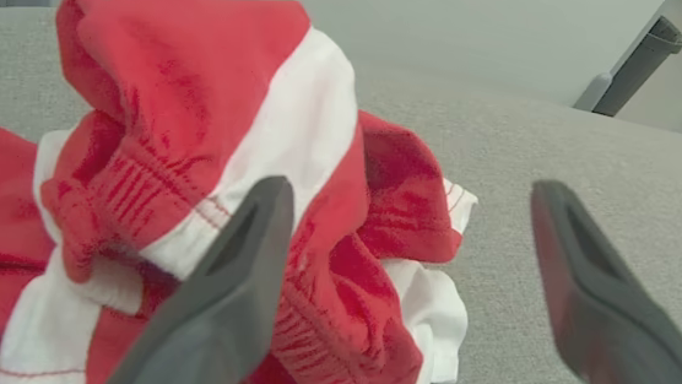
[INFO] camera range to the spot at pixel (27, 103): 320 mm
[INFO] Euclidean distance the clothing at (183, 196) to the spot at pixel (71, 383): 58 mm
[INFO] the spot at pixel (664, 253) depth value: 423 mm
[INFO] closest between the clothing at (183, 196) and the spot at pixel (607, 342): the spot at pixel (607, 342)
